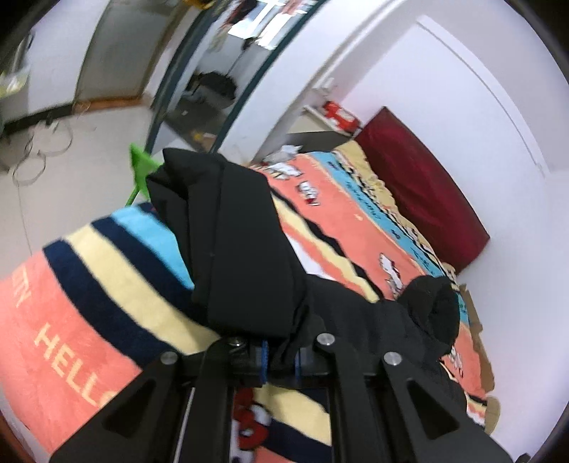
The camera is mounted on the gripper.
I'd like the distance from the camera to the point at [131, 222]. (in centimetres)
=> 24.7
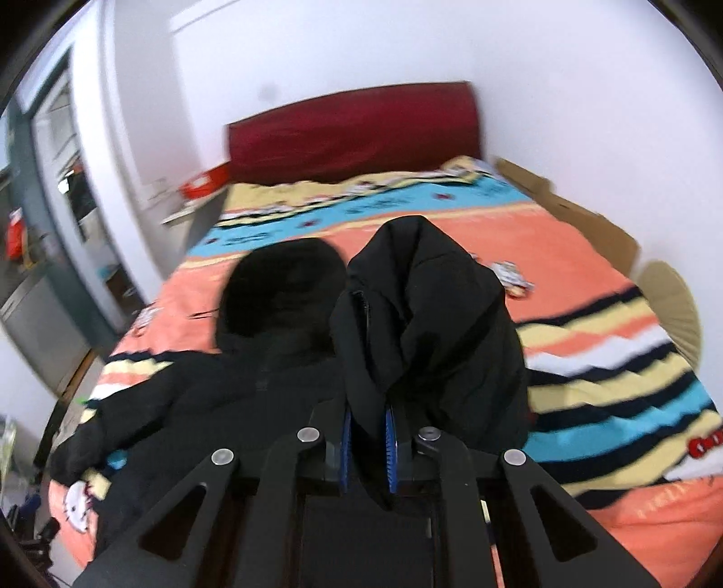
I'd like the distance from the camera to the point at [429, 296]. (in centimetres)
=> 10.9
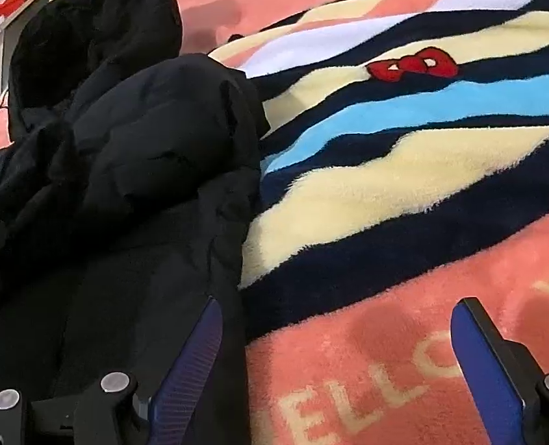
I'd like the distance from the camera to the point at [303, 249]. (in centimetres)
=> 19.9
